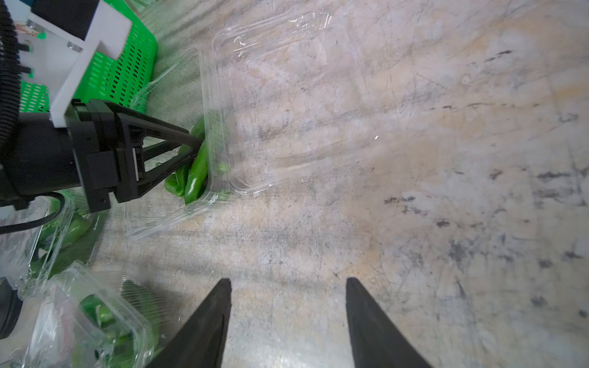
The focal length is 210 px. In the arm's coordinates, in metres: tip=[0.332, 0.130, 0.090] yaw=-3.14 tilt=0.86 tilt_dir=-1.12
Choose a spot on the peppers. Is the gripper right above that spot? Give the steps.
Peppers: pixel (195, 171)
Spot straight below the gripper: (334, 272)
Offset right in the image ≈ -0.136 m
Offset up in the image ≈ 0.088 m
Image right, in the arm's axes = (cos(yaw), sin(yaw)) = (cos(-3.14), sin(-3.14)) = (-1.000, -0.002)
Image up, in the arm's axes = (-sin(yaw), cos(yaw)) = (0.002, -1.000)
Move = offset right * image right + offset up * image up = -0.136 * (-1.000, -0.002) + 0.088 * (0.002, -1.000) = (0.136, -0.088) m
Target = tip + move = (0.332, 0.130) + (0.136, -0.088) = (0.468, 0.042) m
Length of the move = sqrt(0.136^2 + (-0.088)^2) = 0.162 m
Lined up (within 0.02 m)? 0.162 >= 0.02, so no
